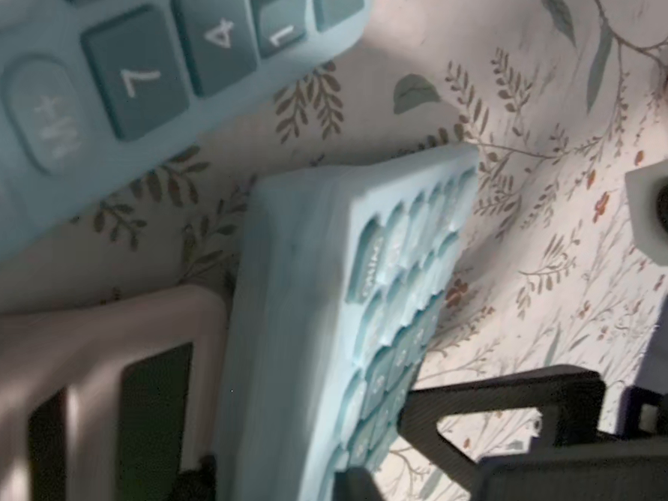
Tell me the distance from the viewpoint to the spot at pixel (492, 497). I need it in centimeters. Round it. Tell me briefly.
Answer:
The spot at pixel (492, 497) sits about 12cm away.
Farther one, the spot at pixel (422, 50) or the spot at pixel (486, 385)? Tell me briefly.
Answer:
It's the spot at pixel (486, 385).
From this vantage point, how far off is the spot at pixel (427, 0), in centimeters? Round it. Tell me briefly.
Answer:
It's roughly 15cm from the lens.
